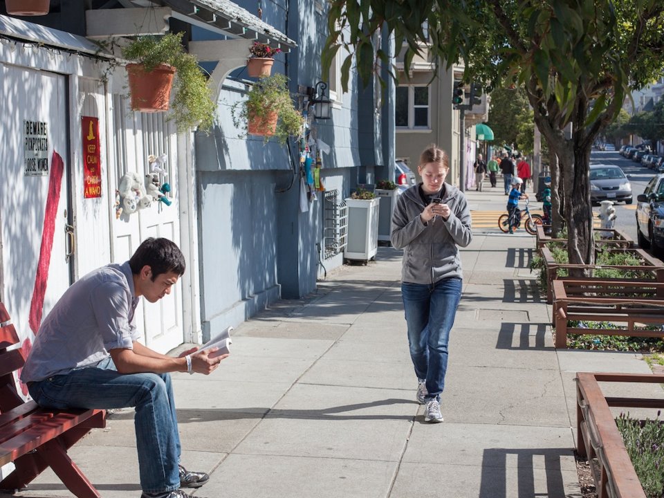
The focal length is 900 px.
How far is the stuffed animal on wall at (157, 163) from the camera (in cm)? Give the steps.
Opposite edges: (161, 153), (161, 174)
Actual span ≈ 17.6 cm
Span in pixels = 174 - 153 = 21 px
Depth = focal length × actual span / span in pixels = 900 × 17.6 / 21 = 754.3 cm
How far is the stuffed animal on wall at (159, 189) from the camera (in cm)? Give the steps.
Opposite edges: (155, 172), (155, 201)
Actual span ≈ 23.9 cm
Span in pixels = 201 - 172 = 29 px
Depth = focal length × actual span / span in pixels = 900 × 23.9 / 29 = 741.7 cm
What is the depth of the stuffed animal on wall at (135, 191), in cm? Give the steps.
Opposite edges: (129, 172), (129, 215)
Actual span ≈ 34.0 cm
Span in pixels = 215 - 172 = 43 px
Depth = focal length × actual span / span in pixels = 900 × 34.0 / 43 = 711.6 cm
